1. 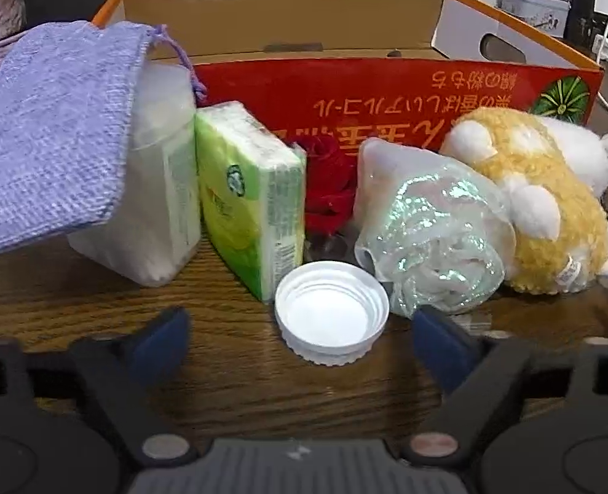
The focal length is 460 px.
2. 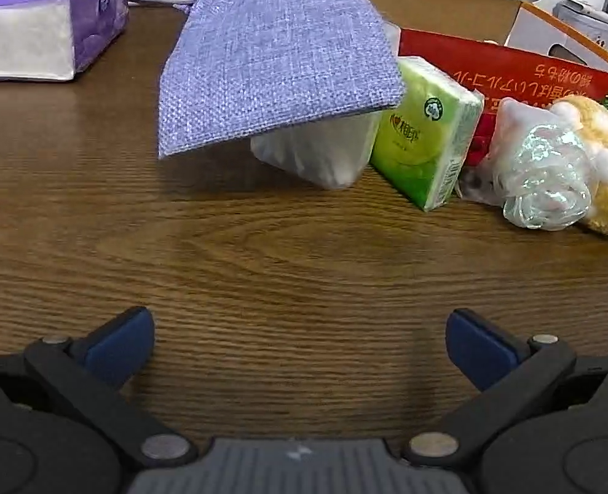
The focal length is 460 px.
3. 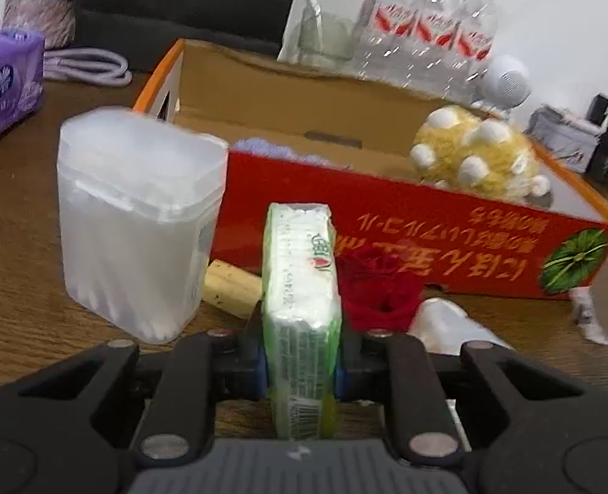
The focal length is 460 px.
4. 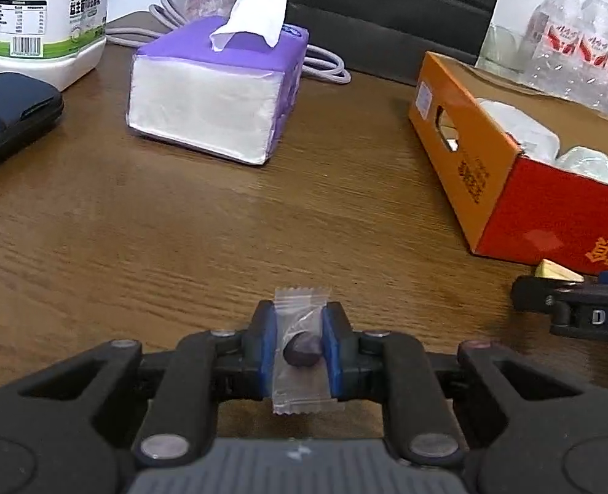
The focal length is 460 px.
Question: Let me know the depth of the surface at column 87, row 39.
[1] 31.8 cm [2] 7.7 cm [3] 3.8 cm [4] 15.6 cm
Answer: 1

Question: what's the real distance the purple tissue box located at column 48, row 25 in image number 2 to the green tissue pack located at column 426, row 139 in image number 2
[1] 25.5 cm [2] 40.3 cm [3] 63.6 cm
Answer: 1

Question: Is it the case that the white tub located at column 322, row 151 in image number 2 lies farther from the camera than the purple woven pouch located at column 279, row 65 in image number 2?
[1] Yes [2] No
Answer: 1

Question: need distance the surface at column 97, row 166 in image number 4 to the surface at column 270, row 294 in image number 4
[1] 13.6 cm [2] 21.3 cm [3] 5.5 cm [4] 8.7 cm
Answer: 1

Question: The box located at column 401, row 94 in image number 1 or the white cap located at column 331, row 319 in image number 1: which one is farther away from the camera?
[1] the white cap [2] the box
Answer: 2

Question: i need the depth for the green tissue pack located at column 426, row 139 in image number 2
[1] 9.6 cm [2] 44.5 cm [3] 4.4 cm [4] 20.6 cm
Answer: 4

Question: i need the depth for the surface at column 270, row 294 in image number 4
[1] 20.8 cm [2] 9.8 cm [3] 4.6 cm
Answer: 1

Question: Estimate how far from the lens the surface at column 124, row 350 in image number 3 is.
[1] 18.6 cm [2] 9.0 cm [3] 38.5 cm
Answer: 2

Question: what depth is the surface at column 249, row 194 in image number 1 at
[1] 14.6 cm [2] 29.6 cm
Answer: 1

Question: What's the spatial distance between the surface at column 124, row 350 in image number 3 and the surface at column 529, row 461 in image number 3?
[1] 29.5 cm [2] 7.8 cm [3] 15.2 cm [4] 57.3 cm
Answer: 2

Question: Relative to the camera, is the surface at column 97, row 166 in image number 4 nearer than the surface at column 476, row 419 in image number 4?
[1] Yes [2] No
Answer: 2

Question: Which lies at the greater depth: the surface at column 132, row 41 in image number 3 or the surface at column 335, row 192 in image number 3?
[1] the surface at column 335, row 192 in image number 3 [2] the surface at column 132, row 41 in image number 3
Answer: 2

